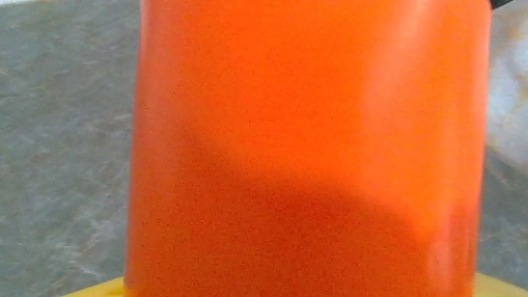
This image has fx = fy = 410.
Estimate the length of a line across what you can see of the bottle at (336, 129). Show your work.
True size ≈ 5.1 cm
Edges: (135, 120), (483, 137)
Size in pixels = √((483 − 135)² + (137 − 120)²) = 348 px
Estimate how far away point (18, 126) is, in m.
0.35
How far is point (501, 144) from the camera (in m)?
0.65
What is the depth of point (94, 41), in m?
0.48
